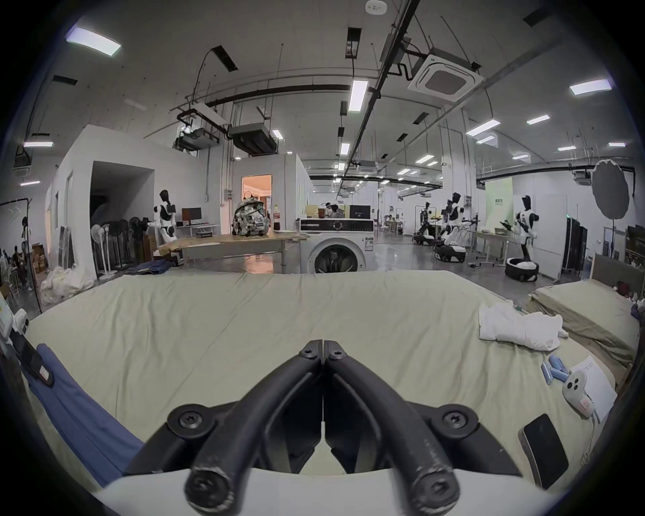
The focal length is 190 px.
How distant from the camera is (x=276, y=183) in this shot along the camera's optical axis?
20.039 feet

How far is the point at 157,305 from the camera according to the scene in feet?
1.685

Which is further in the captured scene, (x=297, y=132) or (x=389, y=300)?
(x=297, y=132)

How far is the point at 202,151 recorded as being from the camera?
5.048 metres

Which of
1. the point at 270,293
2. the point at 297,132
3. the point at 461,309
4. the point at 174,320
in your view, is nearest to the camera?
the point at 174,320

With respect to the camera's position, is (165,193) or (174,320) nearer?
(174,320)

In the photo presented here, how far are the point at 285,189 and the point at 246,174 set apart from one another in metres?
1.566

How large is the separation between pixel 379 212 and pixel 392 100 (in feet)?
14.495

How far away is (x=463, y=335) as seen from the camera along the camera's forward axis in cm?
39.4

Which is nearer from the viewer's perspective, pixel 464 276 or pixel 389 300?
pixel 389 300

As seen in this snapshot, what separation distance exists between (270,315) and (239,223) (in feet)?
3.228

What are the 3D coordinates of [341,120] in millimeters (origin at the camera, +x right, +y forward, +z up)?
(741, 6190, 5367)

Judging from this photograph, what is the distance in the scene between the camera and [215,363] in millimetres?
326

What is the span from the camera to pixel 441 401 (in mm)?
227

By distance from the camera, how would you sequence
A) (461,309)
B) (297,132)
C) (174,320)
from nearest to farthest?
(174,320), (461,309), (297,132)

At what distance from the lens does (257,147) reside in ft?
17.135

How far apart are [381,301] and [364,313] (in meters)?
0.110

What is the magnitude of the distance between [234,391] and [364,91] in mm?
4383

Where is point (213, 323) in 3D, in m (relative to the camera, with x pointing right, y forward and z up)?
(-0.315, 0.475, -0.189)

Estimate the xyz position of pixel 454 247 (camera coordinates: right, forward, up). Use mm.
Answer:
(2901, 3549, 242)

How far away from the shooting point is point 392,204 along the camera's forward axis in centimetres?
729.0

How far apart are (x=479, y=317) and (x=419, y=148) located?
8.659m

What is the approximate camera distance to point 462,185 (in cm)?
507.3
